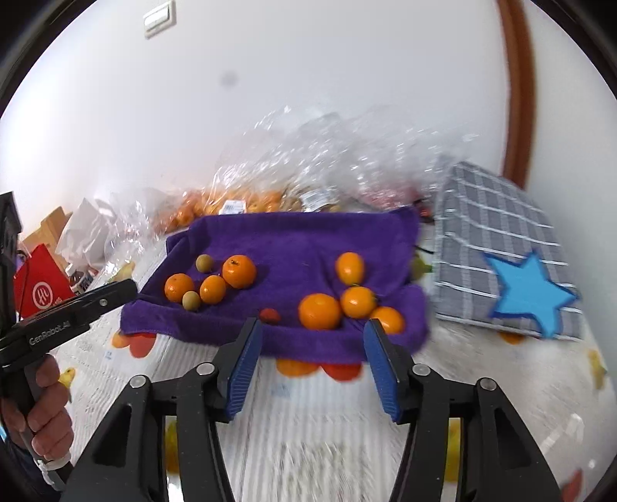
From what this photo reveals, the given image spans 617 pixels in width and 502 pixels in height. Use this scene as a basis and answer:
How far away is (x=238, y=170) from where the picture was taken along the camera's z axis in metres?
0.440

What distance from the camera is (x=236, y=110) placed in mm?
410

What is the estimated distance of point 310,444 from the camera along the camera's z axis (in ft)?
0.495

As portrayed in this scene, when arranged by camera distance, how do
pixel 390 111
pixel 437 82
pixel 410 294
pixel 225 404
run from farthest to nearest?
pixel 437 82, pixel 390 111, pixel 410 294, pixel 225 404

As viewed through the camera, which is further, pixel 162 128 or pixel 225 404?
pixel 162 128

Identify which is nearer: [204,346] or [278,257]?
[204,346]

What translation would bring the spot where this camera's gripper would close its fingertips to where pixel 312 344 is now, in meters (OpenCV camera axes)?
(-0.001, 0.035, 0.071)

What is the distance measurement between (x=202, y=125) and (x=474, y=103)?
2.019 ft

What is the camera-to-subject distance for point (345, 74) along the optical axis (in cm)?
36.0

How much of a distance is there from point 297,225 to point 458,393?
12.78 inches

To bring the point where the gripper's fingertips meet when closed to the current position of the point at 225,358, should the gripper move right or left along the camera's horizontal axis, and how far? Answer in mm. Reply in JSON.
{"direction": "left", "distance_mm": 35}

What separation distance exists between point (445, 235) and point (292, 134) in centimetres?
33.5

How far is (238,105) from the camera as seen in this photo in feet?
1.325

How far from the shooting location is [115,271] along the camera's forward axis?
33.4 cm

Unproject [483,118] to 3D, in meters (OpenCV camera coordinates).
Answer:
(0.395, -0.334, 0.367)

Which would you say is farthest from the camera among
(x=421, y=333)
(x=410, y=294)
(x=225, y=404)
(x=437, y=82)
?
(x=437, y=82)

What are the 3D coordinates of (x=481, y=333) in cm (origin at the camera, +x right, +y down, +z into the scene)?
(18.3, 7.7, 20.2)

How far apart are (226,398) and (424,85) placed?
22.28 inches

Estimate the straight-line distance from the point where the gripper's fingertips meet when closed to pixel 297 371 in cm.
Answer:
10.3

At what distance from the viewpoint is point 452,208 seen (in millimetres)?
295

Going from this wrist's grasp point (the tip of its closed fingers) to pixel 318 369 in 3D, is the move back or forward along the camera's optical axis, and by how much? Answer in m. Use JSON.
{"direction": "forward", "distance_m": 0.078}

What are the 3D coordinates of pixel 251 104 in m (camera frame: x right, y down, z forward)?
(-0.128, -0.329, 0.403)

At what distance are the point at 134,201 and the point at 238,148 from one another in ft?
0.764

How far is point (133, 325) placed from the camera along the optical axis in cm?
24.3

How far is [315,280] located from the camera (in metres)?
0.286

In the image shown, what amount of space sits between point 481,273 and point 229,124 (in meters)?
0.532
